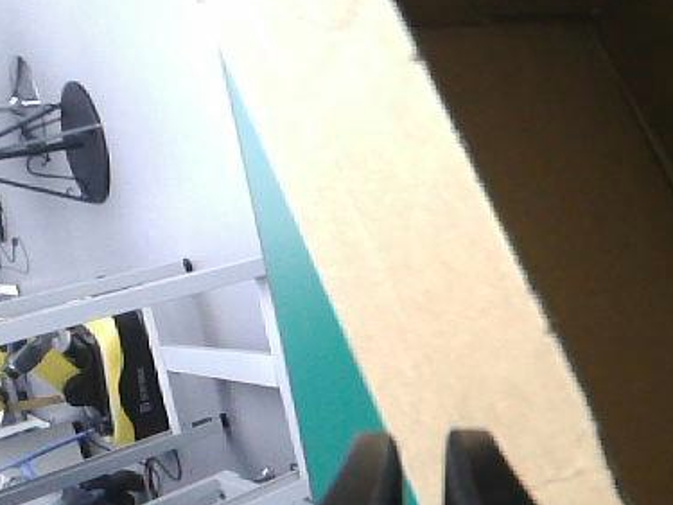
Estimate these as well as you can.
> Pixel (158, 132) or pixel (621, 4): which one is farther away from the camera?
pixel (158, 132)
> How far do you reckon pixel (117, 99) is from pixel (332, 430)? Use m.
2.81
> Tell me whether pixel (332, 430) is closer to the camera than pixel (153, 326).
Yes
